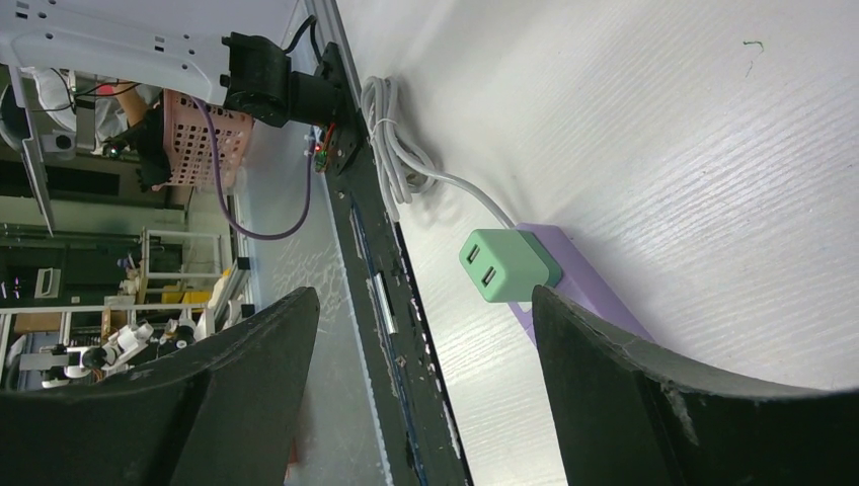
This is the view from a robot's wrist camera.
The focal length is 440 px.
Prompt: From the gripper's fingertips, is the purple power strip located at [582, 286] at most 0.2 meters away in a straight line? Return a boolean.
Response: True

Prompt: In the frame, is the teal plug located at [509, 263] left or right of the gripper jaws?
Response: Right.

